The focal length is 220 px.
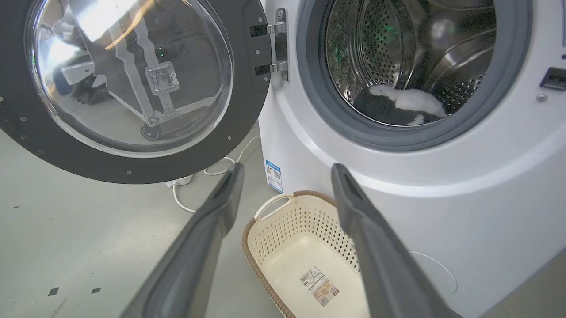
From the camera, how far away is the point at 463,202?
0.316 m

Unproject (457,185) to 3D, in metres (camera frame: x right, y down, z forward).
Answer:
(0.266, 0.042, 0.322)

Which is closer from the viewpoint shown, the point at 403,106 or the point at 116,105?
the point at 116,105

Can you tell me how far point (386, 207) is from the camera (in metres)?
0.427

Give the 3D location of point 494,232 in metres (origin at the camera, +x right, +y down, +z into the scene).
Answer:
(0.309, 0.109, 0.302)

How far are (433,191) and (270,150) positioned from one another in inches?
16.55

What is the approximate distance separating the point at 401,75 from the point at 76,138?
2.619 feet

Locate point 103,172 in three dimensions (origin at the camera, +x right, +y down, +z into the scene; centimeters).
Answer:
(-32.9, 2.6, 38.9)

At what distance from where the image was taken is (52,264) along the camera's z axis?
0.593 m

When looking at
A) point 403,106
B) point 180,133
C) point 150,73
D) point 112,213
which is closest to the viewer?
point 150,73

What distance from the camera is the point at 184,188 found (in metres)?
0.831

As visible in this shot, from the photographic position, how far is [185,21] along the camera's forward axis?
1.017ft

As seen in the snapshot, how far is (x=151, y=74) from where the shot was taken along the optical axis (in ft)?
1.074

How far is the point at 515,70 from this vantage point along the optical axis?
0.753 ft

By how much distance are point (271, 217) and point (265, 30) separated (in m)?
0.407

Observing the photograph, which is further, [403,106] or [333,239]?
[333,239]

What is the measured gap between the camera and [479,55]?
19.82 inches

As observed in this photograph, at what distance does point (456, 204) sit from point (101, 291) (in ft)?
2.633

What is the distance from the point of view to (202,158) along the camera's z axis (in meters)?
0.473

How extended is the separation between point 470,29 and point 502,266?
0.529m

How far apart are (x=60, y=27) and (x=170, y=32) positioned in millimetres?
142

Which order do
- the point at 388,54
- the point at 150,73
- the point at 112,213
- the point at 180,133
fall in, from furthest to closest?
the point at 112,213
the point at 388,54
the point at 180,133
the point at 150,73

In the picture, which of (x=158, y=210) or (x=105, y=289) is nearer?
(x=105, y=289)
